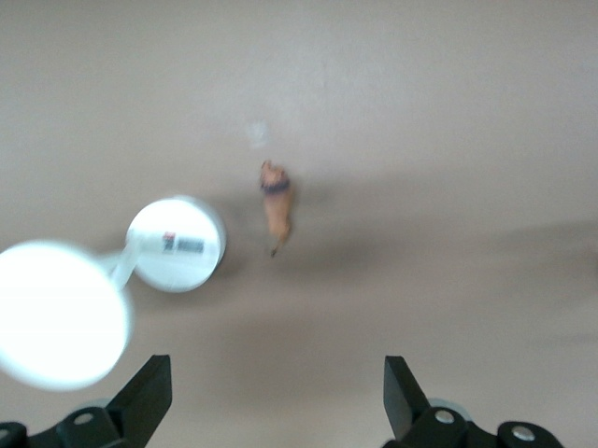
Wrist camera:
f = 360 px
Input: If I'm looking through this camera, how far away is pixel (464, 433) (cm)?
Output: 10 cm.
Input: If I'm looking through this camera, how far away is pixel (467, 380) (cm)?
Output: 54 cm.
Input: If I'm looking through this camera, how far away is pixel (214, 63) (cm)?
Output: 43 cm.
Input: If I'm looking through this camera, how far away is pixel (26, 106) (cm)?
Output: 45 cm.
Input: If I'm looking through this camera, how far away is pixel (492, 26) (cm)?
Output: 42 cm.
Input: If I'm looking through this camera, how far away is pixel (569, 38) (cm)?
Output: 42 cm.
